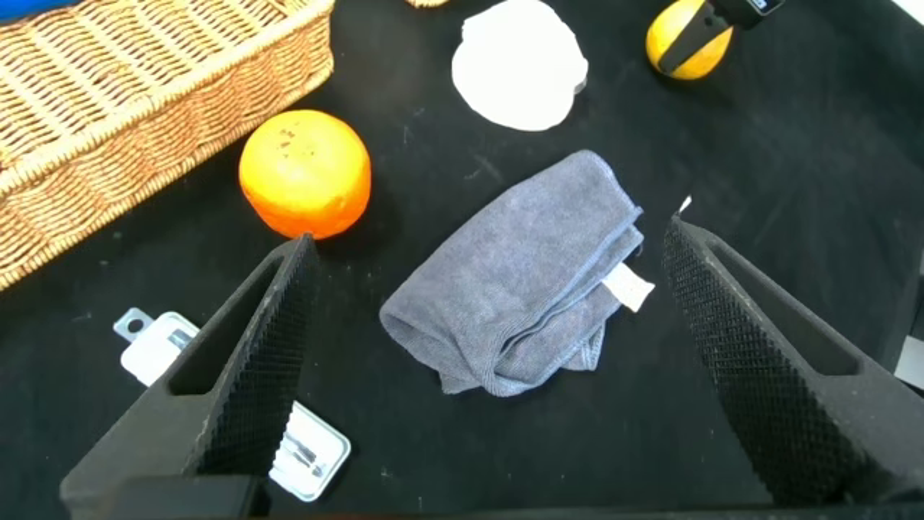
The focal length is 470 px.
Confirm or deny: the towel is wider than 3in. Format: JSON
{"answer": true}
